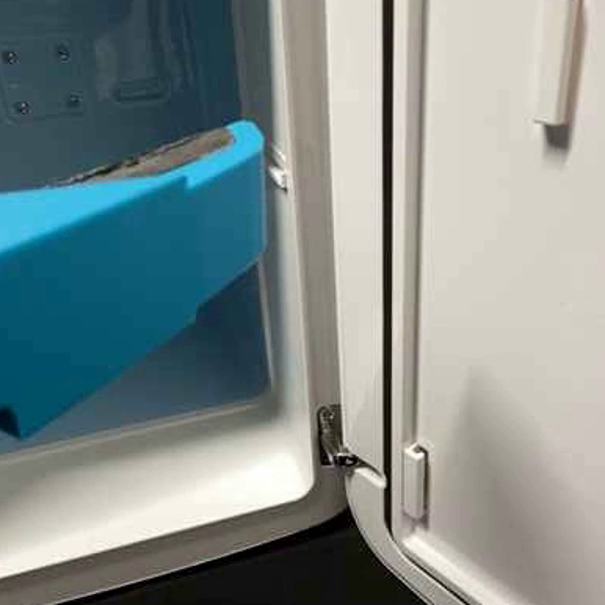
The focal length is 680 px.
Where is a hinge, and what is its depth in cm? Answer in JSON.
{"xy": [336, 455], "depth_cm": 31.1}
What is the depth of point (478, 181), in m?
0.212
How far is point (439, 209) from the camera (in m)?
0.228
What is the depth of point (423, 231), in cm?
23.7
